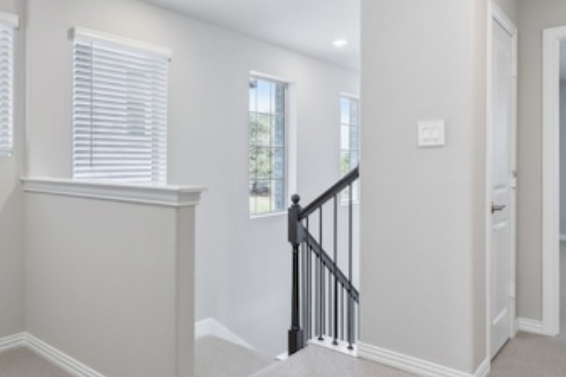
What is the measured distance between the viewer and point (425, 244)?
2787 millimetres

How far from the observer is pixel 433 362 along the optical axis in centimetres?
279

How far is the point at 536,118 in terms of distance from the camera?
3681 mm

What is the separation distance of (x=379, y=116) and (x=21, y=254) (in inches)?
88.8

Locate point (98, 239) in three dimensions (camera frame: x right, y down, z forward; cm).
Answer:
(-91, 26, 231)

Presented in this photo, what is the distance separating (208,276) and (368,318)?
1568mm

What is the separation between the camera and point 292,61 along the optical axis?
5215 millimetres

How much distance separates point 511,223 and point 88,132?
9.23ft

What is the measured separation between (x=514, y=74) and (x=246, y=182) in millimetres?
2181

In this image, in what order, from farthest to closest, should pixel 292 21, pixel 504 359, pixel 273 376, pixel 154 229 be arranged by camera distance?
1. pixel 292 21
2. pixel 504 359
3. pixel 273 376
4. pixel 154 229

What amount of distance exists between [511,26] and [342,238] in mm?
3387

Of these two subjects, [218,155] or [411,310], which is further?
[218,155]

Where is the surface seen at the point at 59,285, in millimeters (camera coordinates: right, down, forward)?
(-1239, 542, 2563)

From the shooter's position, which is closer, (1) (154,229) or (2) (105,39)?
(1) (154,229)

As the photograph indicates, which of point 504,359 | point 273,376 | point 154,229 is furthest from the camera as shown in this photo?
point 504,359

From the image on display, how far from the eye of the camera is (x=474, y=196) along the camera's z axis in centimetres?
270

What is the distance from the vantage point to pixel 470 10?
2636mm

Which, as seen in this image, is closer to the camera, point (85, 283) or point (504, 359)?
point (85, 283)

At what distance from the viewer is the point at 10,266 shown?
107 inches

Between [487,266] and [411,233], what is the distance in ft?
1.44

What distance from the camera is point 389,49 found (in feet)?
9.34

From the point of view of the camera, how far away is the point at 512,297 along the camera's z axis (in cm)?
361

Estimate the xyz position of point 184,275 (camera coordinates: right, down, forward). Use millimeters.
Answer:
(-417, 360, 2016)
